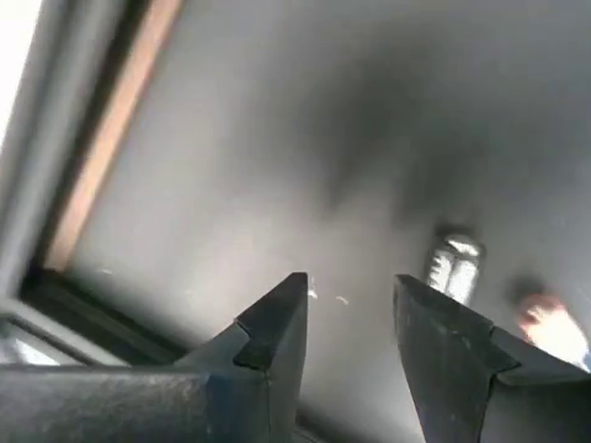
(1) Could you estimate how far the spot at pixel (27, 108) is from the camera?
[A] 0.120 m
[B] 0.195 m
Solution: A
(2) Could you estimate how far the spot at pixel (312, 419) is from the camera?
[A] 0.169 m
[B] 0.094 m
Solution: A
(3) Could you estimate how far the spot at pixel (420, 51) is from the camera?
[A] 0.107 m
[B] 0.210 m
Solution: A
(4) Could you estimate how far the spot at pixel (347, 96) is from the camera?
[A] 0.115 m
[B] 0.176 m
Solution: A
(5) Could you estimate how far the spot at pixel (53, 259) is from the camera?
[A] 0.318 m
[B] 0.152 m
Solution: B
